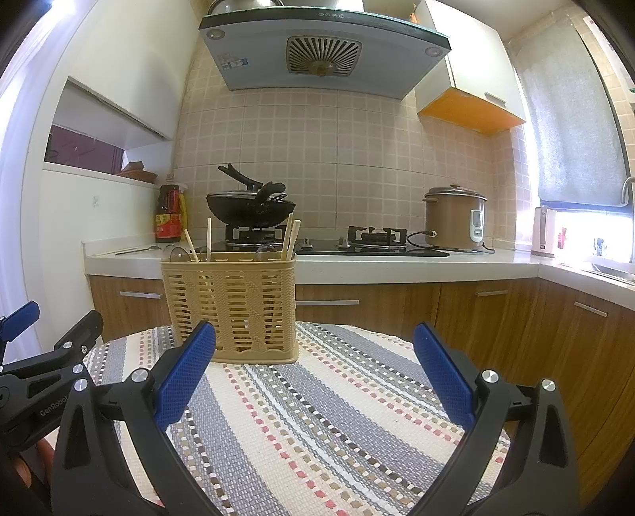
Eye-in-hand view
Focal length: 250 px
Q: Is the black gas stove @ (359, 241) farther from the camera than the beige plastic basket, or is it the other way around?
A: The black gas stove lies farther out.
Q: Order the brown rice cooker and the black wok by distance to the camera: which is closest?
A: The black wok.
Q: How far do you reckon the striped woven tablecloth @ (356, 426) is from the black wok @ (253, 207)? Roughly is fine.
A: I'd say 0.61 m.
